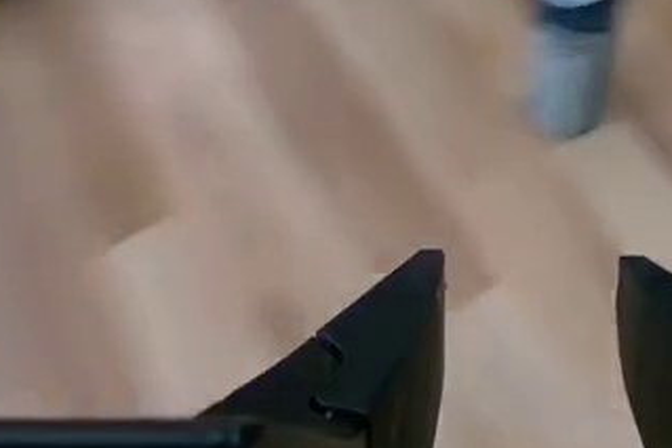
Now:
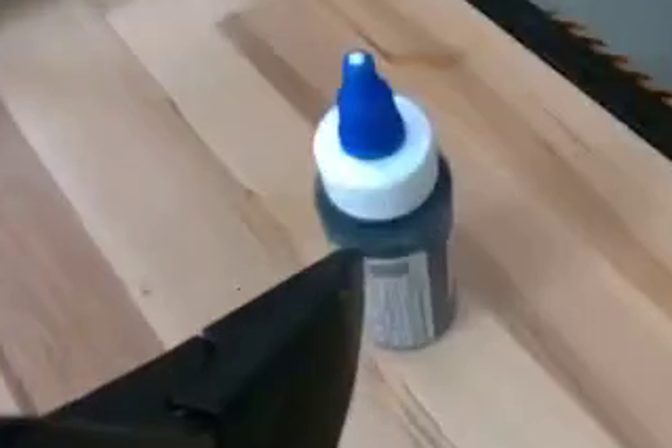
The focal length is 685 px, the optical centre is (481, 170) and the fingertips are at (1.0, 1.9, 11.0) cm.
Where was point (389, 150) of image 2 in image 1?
out of view
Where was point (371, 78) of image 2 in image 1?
out of view
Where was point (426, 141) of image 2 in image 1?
out of view
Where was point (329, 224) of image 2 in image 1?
[533, 22]
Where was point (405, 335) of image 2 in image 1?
[567, 121]
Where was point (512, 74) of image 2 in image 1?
out of view
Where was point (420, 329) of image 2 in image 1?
[579, 117]
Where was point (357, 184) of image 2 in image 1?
out of view
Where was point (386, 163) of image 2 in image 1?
out of view
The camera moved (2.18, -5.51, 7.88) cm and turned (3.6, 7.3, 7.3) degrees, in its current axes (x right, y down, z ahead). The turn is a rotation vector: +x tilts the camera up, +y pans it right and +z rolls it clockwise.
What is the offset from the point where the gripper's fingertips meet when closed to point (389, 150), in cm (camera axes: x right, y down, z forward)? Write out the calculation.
Match in image 1: out of view, so can't triangulate
Depth ≈ 15.1 cm
Right of the camera = (x - centre x) · depth / focal length = (389 - 481) · 15.1 / 685 = -2.0 cm
Down from the camera = (y - centre y) · depth / focal length = (150 - 170) · 15.1 / 685 = -0.4 cm
Offset = (right, down, depth) - fingertips = (-2.0, -0.4, 15.1) - (1.0, 1.9, 11.0) = (-3.0, -2.3, 4.1) cm
Would closing now pinch that exact spot? no
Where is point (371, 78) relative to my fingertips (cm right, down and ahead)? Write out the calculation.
Match in image 1: out of view, so can't triangulate
Depth ≈ 13.8 cm
Right of the camera = (x - centre x) · depth / focal length = (371 - 481) · 13.8 / 685 = -2.2 cm
Down from the camera = (y - centre y) · depth / focal length = (78 - 170) · 13.8 / 685 = -1.9 cm
Offset = (right, down, depth) - fingertips = (-2.2, -1.9, 13.8) - (1.0, 1.9, 11.0) = (-3.2, -3.8, 2.8) cm
Would closing now pinch that exact spot? no
